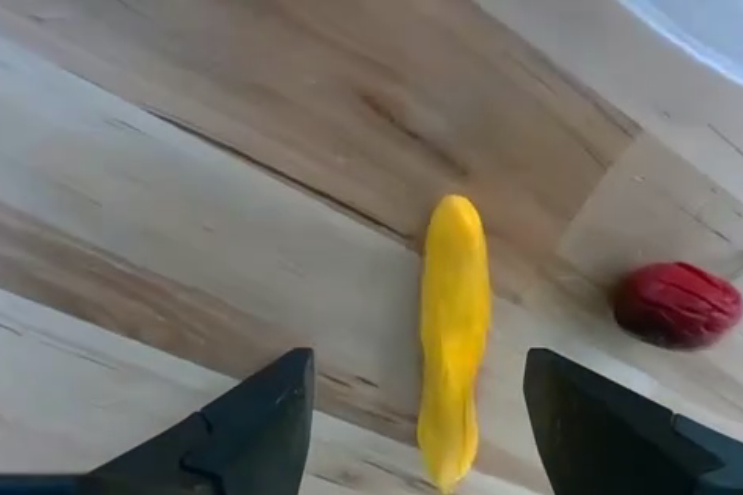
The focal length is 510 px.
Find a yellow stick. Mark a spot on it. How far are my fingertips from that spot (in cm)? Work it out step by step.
Where the fingertips would meet: pixel (431, 374), depth ≈ 11.0 cm
Yellow stick: pixel (454, 335), depth ≈ 10.5 cm
Forward = object depth − fingertip depth = 10.5 − 11.0 = -0.5 cm
Right of the fingertips ≈ 0.4 cm
Down from the fingertips ≈ -0.9 cm
Total distance = √(forward² + right² + down²) = √((-0.5)² + 0.4² + (-0.9)²) = 1.1 cm
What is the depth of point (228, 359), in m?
0.113
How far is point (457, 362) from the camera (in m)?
0.108
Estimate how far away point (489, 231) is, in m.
0.108
